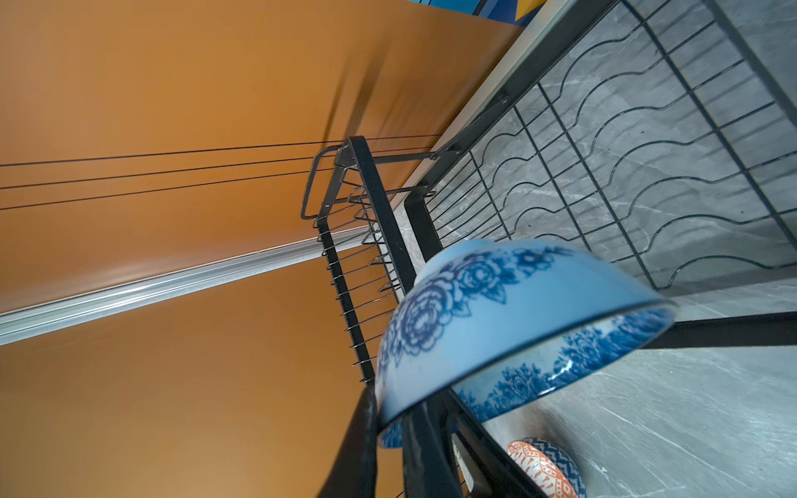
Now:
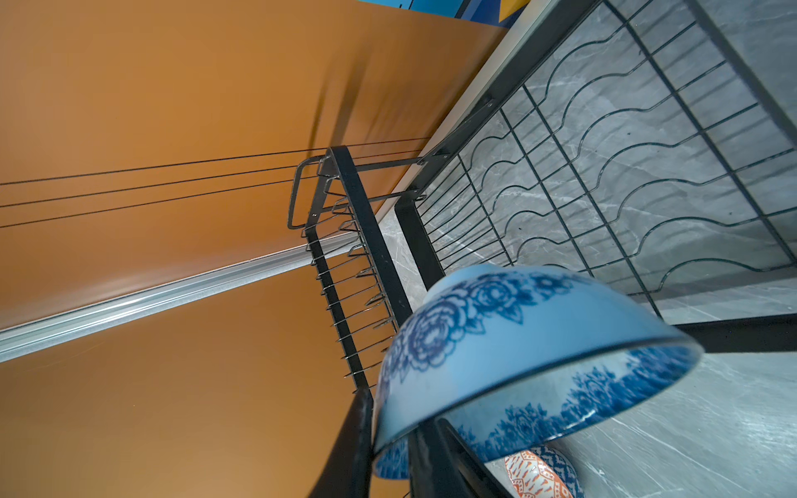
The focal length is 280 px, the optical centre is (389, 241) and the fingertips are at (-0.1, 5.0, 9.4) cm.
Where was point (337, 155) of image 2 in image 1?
[355, 145]
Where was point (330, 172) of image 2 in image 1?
[346, 162]
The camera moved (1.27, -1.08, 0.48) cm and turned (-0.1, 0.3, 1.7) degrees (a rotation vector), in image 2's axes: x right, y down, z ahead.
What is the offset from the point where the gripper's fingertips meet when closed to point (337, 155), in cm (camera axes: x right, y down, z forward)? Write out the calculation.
Same point in image 1: (355, 145)
Lens distortion: small
With the camera's turn undone = (355, 145) rotated by (0.1, -0.3, -1.7) degrees = (351, 145)
Parallax in x = 351 - 337 = 14 px
Pixels from centre = 351 - 389 = -38 px
Depth = (focal length · move right - pixels from centre · move ahead) / parallax = (280 · 1.27 - (-38) · 0.48) / 14 = (355.6 - (-18.24)) / 14 = 373.84 / 14 = 26.7 cm
Right of the camera ≈ -4.9 cm
Down from the camera ≈ -7.7 cm
From the fingertips = (right, down, depth) - fingertips = (-4.9, -7.7, 26.7) - (-0.1, 5.0, 9.4) = (-4.8, -12.7, 17.3) cm
Between the fingers? no
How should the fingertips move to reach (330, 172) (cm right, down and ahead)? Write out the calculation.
Same point in image 1: (346, 162)
Lens distortion: small, but non-square pixels can throw off triangulation
Depth by eye ≈ 30.9 cm
Right of the camera ≈ -6.5 cm
Down from the camera ≈ -7.1 cm
From the fingertips = (right, down, depth) - fingertips = (-6.5, -7.1, 30.9) - (-0.1, 5.0, 9.4) = (-6.4, -12.1, 21.5) cm
Between the fingers? no
